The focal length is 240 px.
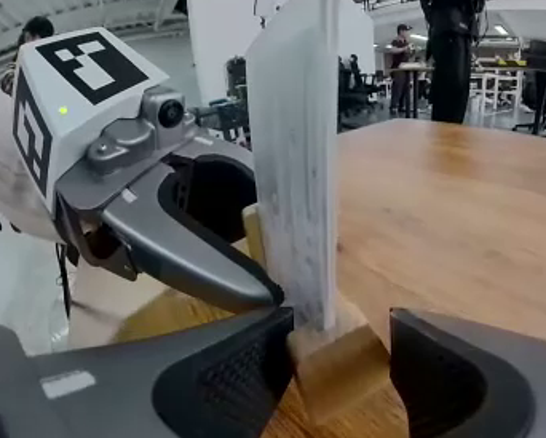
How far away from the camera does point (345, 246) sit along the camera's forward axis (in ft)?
0.846

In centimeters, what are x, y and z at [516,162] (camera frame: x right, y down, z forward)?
(47.2, -10.3, 31.2)

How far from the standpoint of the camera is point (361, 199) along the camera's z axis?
33.5 cm

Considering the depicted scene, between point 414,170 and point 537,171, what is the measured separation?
245 mm

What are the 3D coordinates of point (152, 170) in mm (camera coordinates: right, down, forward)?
(-72, -27, 141)

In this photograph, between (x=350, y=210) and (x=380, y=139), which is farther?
(x=380, y=139)

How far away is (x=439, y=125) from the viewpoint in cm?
63.1

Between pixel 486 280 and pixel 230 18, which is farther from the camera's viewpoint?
pixel 230 18

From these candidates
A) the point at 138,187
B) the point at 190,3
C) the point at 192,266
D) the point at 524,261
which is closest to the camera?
the point at 192,266

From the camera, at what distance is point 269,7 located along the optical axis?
202.0cm

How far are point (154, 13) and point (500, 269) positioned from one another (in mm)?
5389

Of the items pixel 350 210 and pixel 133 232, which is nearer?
pixel 133 232

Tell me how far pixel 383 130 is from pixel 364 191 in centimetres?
44.4

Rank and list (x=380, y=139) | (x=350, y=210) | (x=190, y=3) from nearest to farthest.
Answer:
1. (x=350, y=210)
2. (x=380, y=139)
3. (x=190, y=3)

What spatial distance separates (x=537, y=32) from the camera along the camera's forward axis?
2047 mm

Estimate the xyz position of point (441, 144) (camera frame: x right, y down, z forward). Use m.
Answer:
(0.402, -0.178, 0.472)

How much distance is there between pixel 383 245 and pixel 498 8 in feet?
20.623

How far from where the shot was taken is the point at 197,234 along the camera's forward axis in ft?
0.385

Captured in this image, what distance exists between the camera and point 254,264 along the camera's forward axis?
0.353ft

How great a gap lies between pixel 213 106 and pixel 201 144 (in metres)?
1.490

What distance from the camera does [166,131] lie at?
0.152 metres

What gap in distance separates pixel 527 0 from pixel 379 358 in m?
6.436

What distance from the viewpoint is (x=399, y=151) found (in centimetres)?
48.1
